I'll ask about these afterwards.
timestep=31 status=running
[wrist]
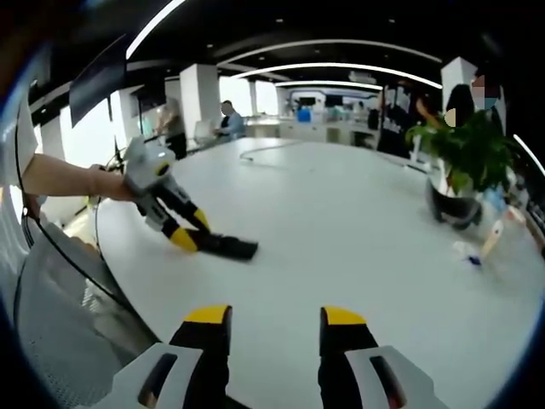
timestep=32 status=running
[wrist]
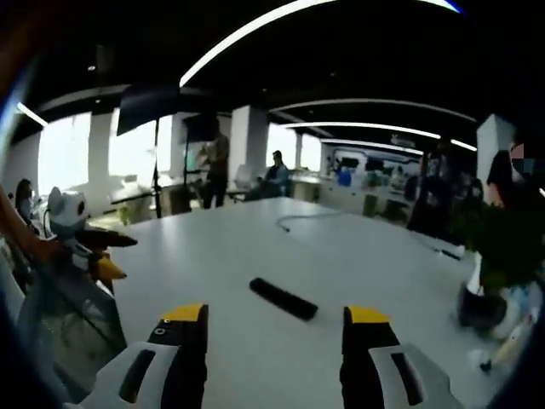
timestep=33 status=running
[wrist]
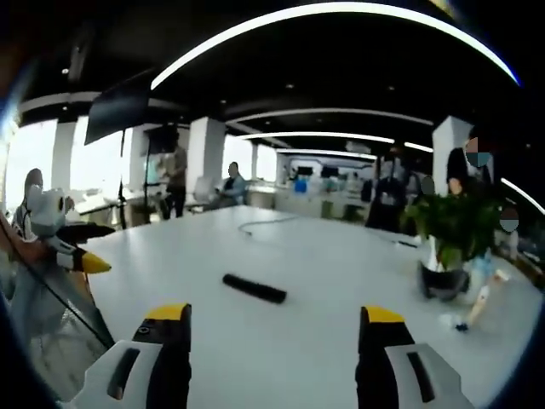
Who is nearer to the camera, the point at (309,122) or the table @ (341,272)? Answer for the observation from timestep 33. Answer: the table @ (341,272)
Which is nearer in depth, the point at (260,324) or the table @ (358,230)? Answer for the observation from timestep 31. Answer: the point at (260,324)
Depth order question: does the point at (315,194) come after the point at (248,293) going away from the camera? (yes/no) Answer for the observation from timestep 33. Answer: yes
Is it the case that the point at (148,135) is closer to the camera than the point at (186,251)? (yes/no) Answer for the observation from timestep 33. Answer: no
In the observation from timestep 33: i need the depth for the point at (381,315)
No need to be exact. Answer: 7cm
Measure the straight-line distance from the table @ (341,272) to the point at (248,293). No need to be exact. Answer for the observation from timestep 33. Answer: 27cm
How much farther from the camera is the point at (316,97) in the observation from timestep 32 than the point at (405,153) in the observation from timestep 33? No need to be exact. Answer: 182cm
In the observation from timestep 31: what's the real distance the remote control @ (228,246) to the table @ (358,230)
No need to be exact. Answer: 23cm
